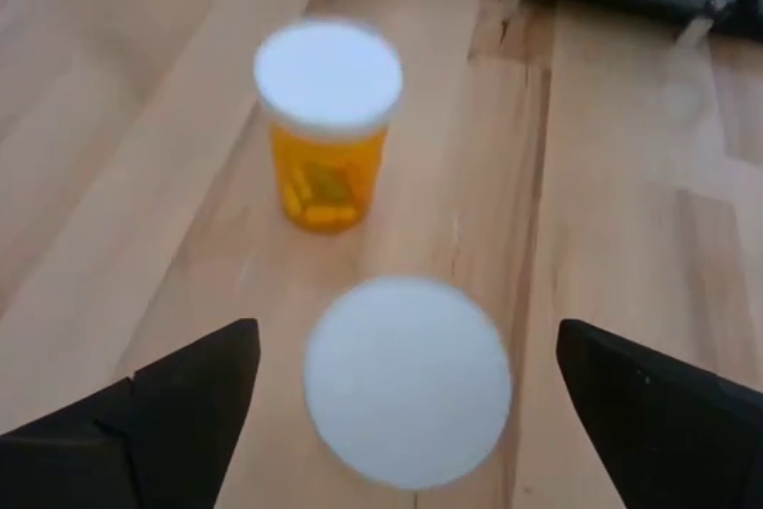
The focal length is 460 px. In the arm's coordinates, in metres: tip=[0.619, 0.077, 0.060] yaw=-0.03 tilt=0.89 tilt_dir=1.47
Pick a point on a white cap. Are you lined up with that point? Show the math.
White cap: pixel (407, 381)
Going straight down, the gripper lands at: (414, 335)
Error right in the picture ~ -0.004 m
Error up in the picture ~ -0.013 m
Picture right, in the arm's axes = (cos(yaw), sin(yaw)) = (cos(-0.03), sin(-0.03)) = (1.000, -0.030)
Picture up, in the arm's axes = (-sin(yaw), cos(yaw)) = (0.030, 1.000)
Move = error right * picture right + error up * picture up = -0.004 * (1.000, -0.030) + (-0.013) * (0.030, 1.000) = (-0.004, -0.013) m
Target = tip + move = (0.619, 0.077) + (-0.004, -0.013) = (0.615, 0.064) m
Distance to move = sqrt((-0.004)**2 + (-0.013)**2) = 0.014 m
Lined up (within 0.02 m)? 0.014 < 0.02, so yes
